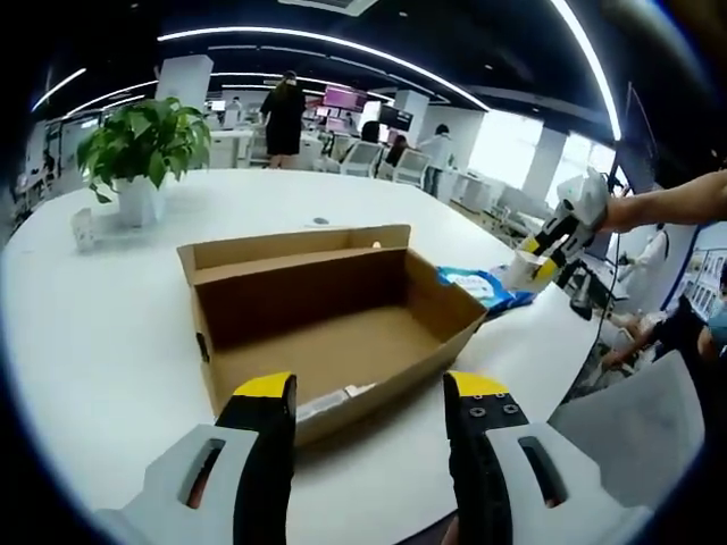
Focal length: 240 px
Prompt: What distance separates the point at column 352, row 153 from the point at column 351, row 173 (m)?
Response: 0.25 m

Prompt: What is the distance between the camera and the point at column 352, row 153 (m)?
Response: 2.40 m

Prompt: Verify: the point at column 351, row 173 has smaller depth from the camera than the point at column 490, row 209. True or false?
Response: True

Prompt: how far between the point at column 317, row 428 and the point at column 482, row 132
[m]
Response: 6.24 m

